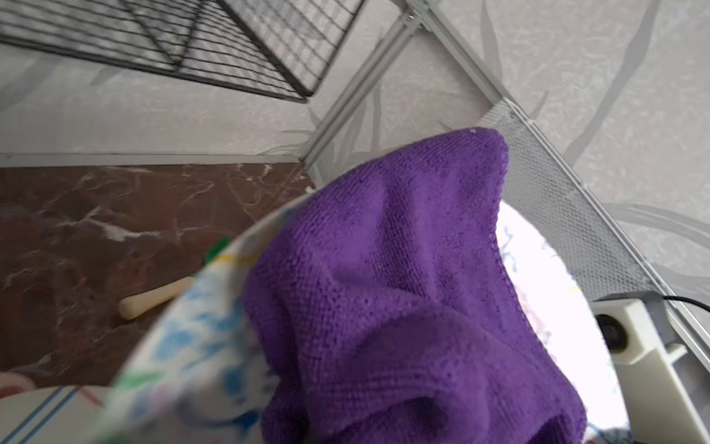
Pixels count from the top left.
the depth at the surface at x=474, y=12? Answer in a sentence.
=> It's about 654 millimetres away.
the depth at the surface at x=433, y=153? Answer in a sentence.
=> It's about 120 millimetres away.
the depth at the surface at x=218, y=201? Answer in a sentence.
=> It's about 563 millimetres away.
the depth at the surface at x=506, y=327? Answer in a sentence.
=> It's about 123 millimetres away.
